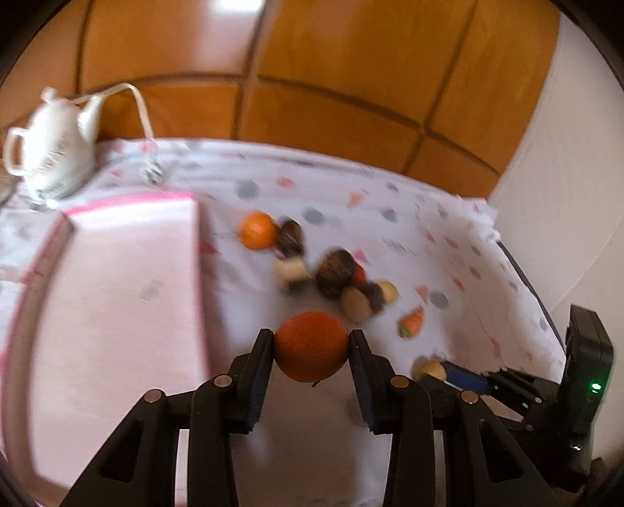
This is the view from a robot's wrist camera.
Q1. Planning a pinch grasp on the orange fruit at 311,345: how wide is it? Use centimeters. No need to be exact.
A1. 4 centimeters.

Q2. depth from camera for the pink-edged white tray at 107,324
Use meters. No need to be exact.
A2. 0.14 meters.

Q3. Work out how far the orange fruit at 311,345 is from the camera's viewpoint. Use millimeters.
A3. 108 millimeters.

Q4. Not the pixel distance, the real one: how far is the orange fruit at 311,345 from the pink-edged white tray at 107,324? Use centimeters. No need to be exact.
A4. 17 centimeters.

